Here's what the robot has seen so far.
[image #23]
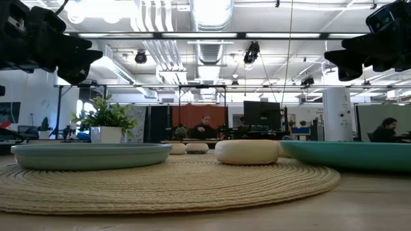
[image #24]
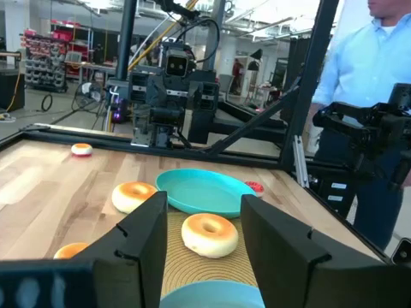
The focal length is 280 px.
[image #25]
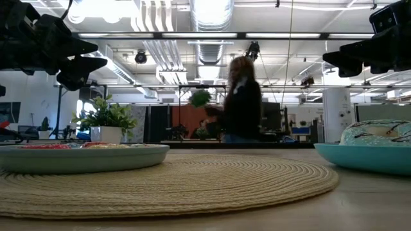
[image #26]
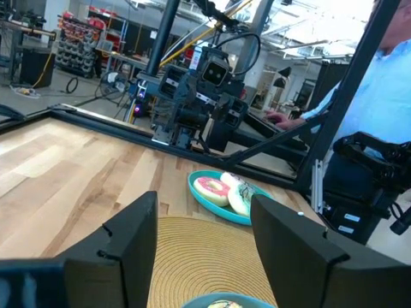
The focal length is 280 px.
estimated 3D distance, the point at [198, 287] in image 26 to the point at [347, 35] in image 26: 413.0 cm.
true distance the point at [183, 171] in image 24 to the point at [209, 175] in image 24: 4.8 cm.
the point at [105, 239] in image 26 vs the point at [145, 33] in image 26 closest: The point at [105, 239] in image 26.
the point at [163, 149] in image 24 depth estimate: 61.9 cm.
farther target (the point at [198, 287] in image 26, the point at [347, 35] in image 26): The point at [347, 35] in image 26.
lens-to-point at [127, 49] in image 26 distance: 372.5 cm.
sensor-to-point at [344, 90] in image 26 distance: 71.1 cm.
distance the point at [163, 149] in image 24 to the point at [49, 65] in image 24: 414.0 cm.
